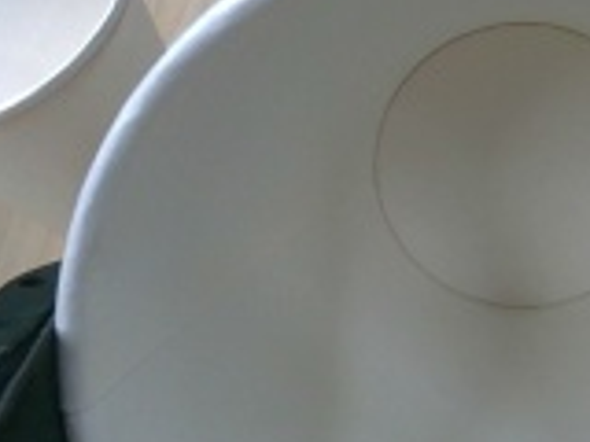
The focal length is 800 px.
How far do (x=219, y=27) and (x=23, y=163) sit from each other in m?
0.157

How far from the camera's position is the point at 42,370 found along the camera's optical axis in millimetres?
72

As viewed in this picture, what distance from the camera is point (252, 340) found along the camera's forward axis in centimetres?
8.9

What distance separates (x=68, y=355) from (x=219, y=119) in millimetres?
25

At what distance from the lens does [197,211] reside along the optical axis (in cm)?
8.0

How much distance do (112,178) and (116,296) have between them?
0.013m

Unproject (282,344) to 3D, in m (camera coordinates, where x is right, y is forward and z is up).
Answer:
(-0.001, 0.092, -0.014)

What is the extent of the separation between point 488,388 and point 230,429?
36mm

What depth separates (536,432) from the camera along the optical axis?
0.094 metres

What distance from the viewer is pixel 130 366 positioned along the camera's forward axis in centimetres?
7.9

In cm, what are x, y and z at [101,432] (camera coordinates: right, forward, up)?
(-1.7, 7.6, -1.9)

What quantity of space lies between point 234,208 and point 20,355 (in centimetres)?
2.5

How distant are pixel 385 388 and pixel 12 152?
13.6 cm

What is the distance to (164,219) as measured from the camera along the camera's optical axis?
76mm

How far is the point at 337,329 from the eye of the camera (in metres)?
0.098

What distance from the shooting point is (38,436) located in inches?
2.82

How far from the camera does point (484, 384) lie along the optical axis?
0.339ft

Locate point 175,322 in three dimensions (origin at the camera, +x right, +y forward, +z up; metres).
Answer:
(-0.012, 0.082, -0.010)
